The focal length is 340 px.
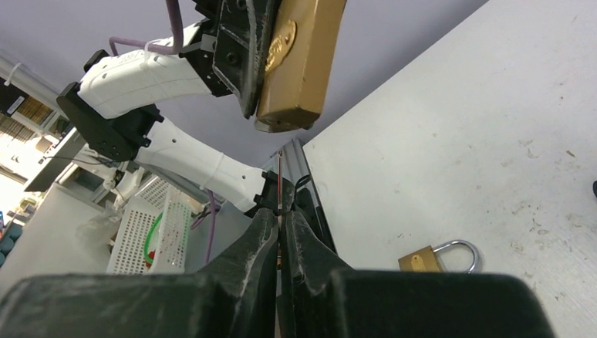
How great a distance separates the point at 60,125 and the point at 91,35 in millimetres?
2219

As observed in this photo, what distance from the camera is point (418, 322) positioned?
3.1 cm

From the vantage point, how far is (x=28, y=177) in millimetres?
2543

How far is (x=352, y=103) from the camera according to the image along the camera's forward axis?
82.9 cm

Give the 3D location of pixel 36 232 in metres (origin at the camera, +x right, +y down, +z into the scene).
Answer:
(-1.821, 0.442, 2.228)

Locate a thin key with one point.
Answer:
[280,184]

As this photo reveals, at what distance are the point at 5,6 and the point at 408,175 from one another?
77.1 centimetres

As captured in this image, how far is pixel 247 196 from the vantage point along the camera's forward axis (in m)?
0.539

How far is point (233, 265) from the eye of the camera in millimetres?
83

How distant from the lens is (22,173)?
2.533 m

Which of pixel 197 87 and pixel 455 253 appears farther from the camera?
pixel 455 253

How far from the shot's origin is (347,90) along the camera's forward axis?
2.643ft

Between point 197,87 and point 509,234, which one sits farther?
point 509,234

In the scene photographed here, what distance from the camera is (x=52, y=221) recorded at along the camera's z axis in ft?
7.699

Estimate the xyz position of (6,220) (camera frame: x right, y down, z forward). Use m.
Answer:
(-2.084, 0.366, 2.278)

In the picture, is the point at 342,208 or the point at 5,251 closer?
the point at 342,208

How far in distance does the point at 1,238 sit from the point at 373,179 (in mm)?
2572

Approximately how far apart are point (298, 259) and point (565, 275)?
407 mm
